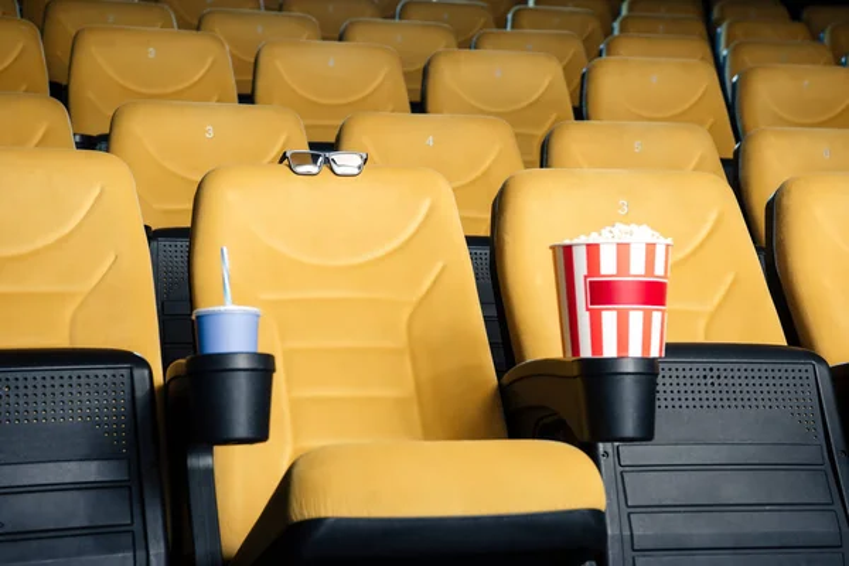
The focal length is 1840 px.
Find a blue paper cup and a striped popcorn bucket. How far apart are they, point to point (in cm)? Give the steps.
Blue paper cup: at (227, 330), depth ≈ 246.2 cm
Striped popcorn bucket: at (613, 299), depth ≈ 253.8 cm
Gap in the image plane ≈ 52.5 cm
Depth gap = 253.8 - 246.2 = 7.6 cm
Total distance = √(gap in the image plane² + depth gap²) = √(52.5² + 7.6²) = 53.0 cm
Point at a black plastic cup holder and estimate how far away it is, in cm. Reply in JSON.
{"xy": [229, 398], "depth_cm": 244.9}
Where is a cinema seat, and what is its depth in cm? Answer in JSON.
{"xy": [377, 382], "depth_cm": 300.3}
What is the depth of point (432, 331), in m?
3.050
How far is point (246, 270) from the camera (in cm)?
298.2
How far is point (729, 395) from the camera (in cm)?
290.8
